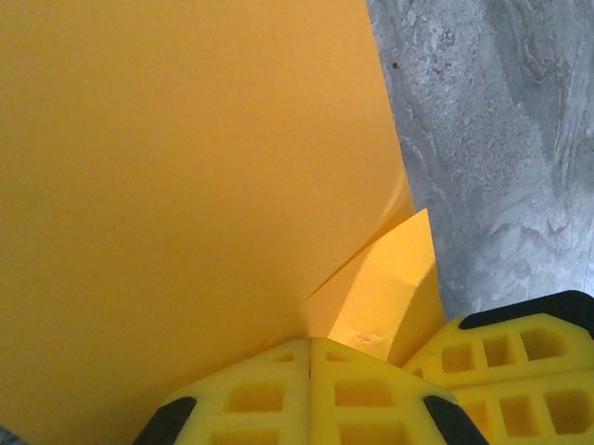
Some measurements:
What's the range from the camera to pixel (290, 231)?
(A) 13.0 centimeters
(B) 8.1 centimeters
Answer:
B
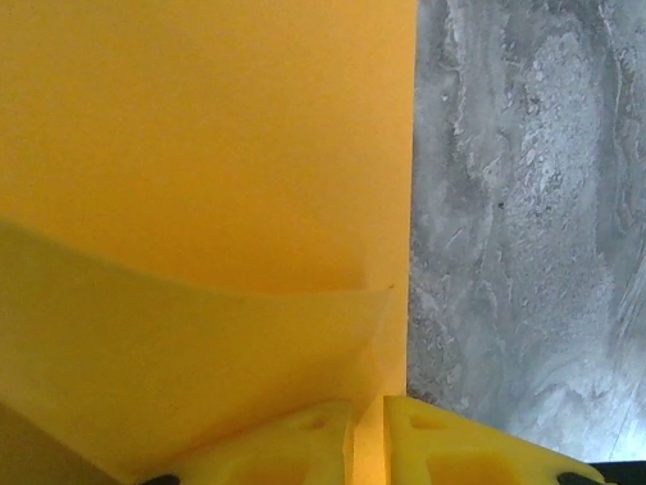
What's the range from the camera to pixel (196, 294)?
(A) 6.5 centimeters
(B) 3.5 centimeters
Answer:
A
